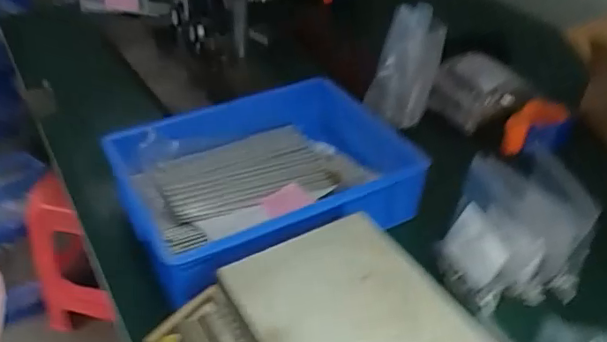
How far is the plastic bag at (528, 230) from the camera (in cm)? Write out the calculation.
Edges: (535, 144), (535, 305)
Actual span ≈ 22.1 cm
Span in the image = 305 - 144 = 161 px
Focal length ≈ 550 px
Depth = focal length * actual span / span in the image = 550 * 22.1 / 161 = 75.5 cm
